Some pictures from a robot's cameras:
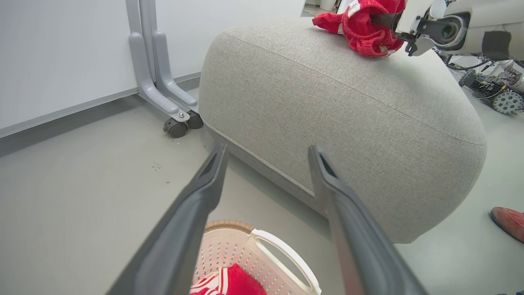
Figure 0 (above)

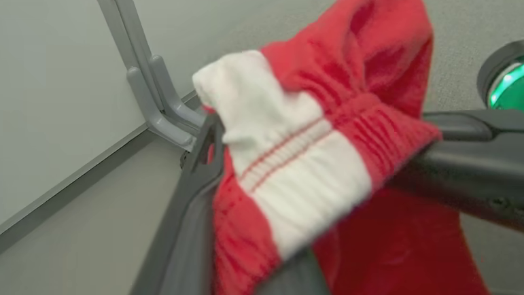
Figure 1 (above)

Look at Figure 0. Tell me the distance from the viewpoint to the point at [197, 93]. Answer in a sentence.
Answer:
The distance from the camera to the point at [197, 93] is 751 millimetres.
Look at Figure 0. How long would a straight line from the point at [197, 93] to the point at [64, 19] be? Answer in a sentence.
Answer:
Measured in 3D, the distance from the point at [197, 93] to the point at [64, 19] is 407 millimetres.
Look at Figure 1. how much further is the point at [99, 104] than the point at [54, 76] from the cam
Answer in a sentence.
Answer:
Compared with the point at [54, 76], the point at [99, 104] is farther from the lens by 105 millimetres.
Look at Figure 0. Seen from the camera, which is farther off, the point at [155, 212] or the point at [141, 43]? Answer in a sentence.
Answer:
Measured from the camera, the farther of the point at [155, 212] and the point at [141, 43] is the point at [141, 43].
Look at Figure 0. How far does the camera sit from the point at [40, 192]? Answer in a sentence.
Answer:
The point at [40, 192] lies at roughly 386 millimetres from the camera.
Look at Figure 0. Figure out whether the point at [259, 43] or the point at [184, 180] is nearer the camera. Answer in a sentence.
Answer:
Between the point at [184, 180] and the point at [259, 43], the one more in the foreground is the point at [259, 43].
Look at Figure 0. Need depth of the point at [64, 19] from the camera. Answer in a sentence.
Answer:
Looking through the camera, the point at [64, 19] is about 388 millimetres away.
